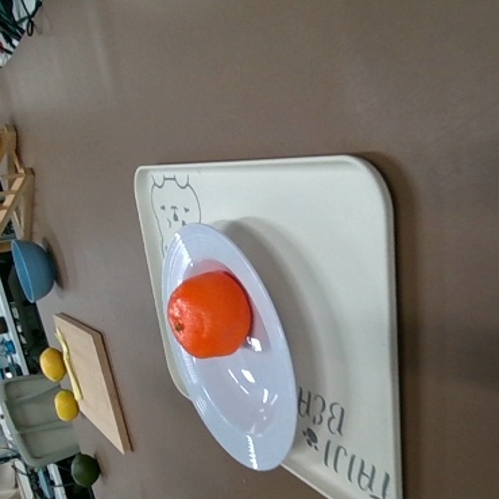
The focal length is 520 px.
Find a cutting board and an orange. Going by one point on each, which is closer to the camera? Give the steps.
Cutting board: at (100, 401), depth ≈ 102.5 cm
Orange: at (208, 309), depth ≈ 42.4 cm
Depths: 42.4 < 102.5
Answer: orange
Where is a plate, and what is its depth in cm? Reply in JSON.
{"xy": [244, 390], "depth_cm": 50.6}
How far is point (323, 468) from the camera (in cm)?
44.1
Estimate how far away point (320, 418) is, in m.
0.422
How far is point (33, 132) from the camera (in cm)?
92.5
